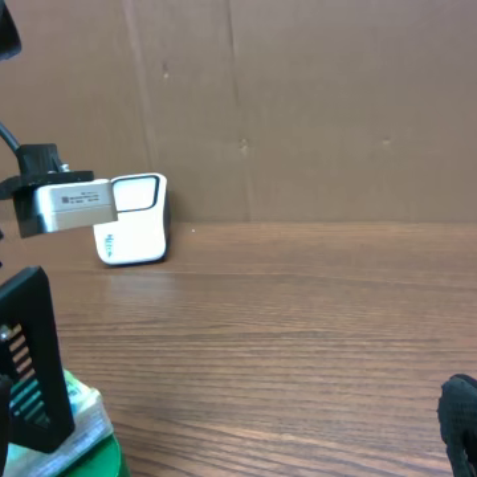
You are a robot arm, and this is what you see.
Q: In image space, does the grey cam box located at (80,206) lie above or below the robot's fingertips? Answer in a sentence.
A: The grey cam box located at (80,206) appears above the robot's fingertips in the shot.
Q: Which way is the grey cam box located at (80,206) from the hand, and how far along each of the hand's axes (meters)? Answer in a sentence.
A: Go 0.073 meters to the left, 0.001 meters up and 0.117 meters forward.
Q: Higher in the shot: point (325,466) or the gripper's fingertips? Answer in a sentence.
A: In the shot, the gripper's fingertips appear higher than point (325,466).
